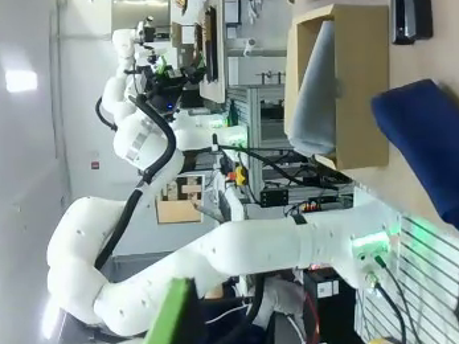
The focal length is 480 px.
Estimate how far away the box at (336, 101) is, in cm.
68.6
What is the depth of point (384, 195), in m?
0.727
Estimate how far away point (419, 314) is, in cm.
88.5
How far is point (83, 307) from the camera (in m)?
0.859
